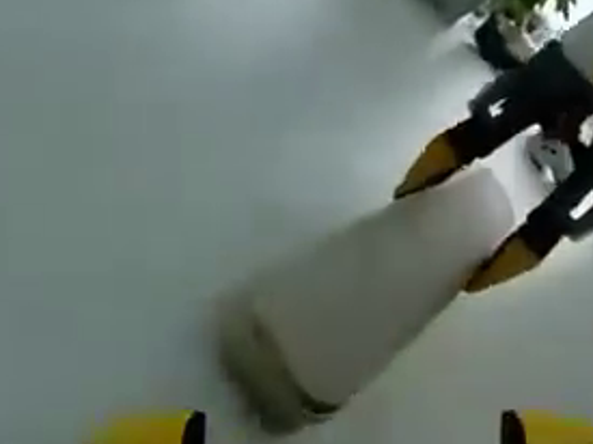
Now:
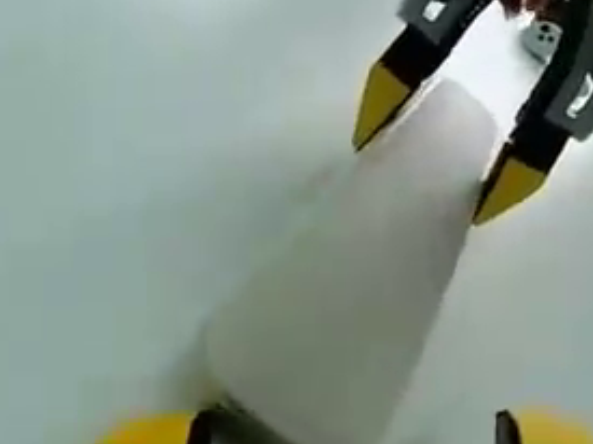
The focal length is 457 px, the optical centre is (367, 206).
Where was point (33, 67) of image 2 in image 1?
[132, 57]
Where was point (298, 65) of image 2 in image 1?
[339, 123]
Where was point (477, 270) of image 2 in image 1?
[447, 327]
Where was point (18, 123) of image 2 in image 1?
[115, 101]
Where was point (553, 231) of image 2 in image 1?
[514, 314]
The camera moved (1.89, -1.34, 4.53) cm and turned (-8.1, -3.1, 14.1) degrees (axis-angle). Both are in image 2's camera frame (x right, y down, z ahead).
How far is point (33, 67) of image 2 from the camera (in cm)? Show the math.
In image 1: (132, 57)
Lens distortion: too large to triangulate
Estimated depth ≈ 15.4 cm
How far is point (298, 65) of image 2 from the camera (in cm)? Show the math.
In image 1: (339, 123)
Lens distortion: too large to triangulate
Estimated depth ≈ 25.9 cm
